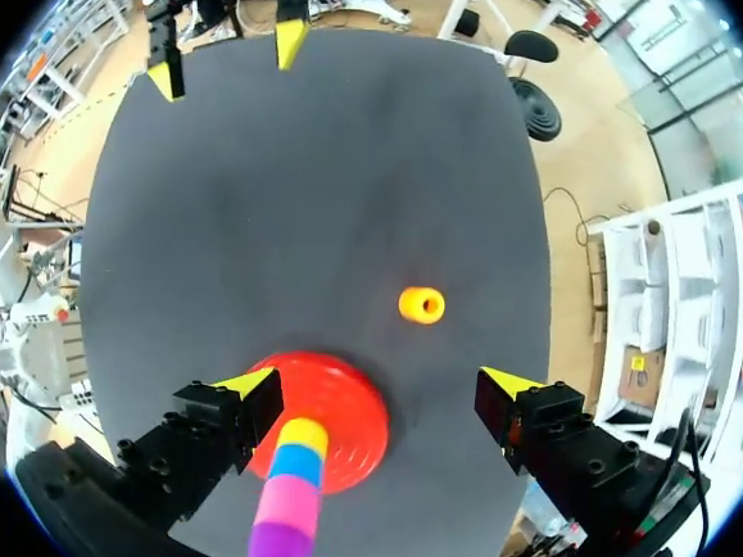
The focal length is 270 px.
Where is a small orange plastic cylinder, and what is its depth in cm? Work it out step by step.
Location: (422, 304)
Endpoints: (419, 322), (423, 288)
Size in the image = √((423 - 419)² + (322 - 288)²) = 34 px
True size ≈ 2.9 cm
Distance from the camera = focal length × true size / size in the image = 270 × 2.9 / 34 = 23.0 cm
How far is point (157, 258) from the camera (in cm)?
23.2
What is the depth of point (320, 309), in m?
0.260
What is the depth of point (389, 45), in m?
0.293
